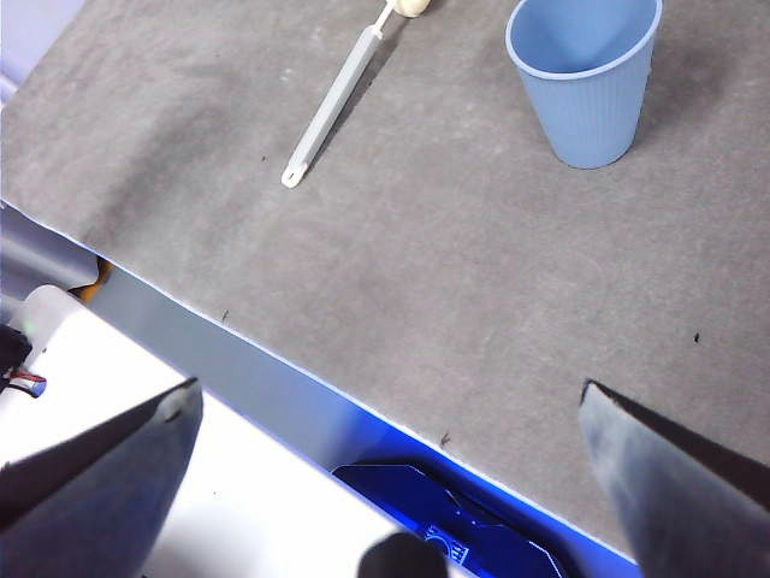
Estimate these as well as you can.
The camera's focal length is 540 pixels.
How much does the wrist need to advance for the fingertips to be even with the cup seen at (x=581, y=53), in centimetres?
27.1 centimetres
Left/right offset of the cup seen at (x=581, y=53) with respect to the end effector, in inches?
right: 4.8 inches
